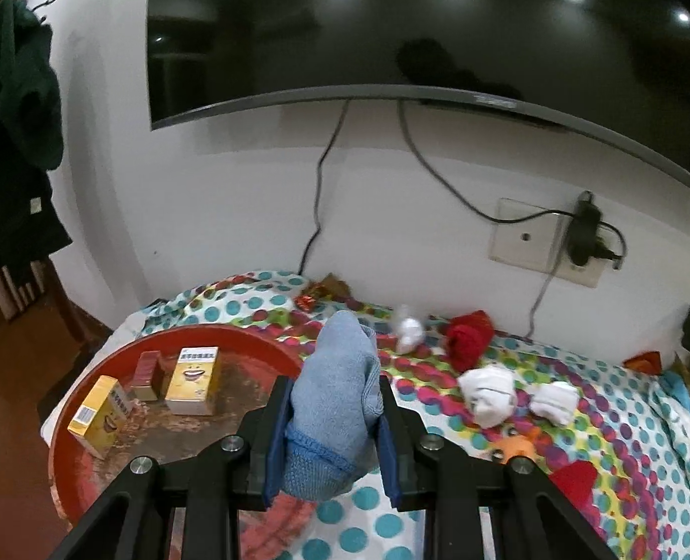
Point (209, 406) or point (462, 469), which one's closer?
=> point (462, 469)
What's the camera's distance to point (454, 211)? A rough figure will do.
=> roughly 38 centimetres
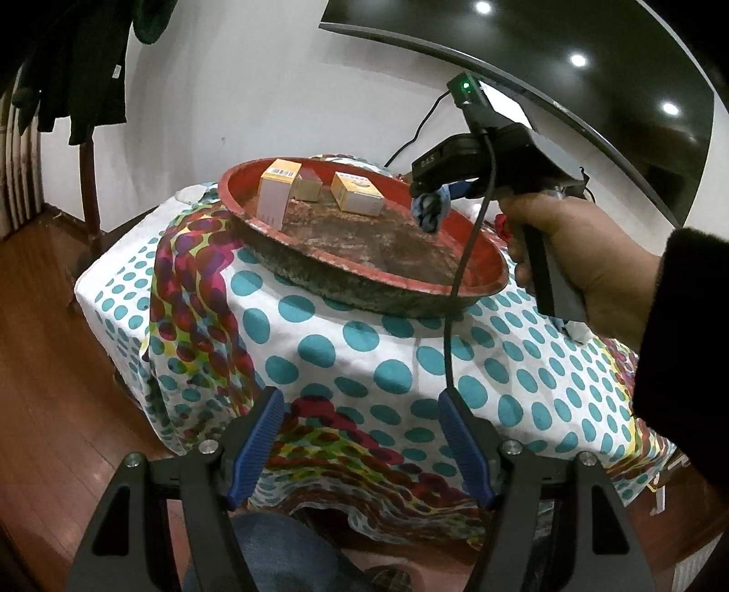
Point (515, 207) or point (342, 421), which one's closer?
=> point (515, 207)
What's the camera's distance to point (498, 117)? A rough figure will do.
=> roughly 15 centimetres
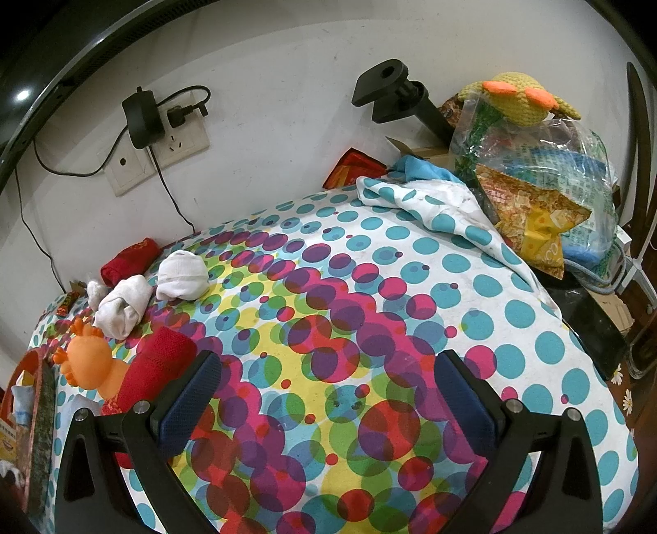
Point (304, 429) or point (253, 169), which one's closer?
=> point (304, 429)
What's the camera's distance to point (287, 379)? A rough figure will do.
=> roughly 15 centimetres
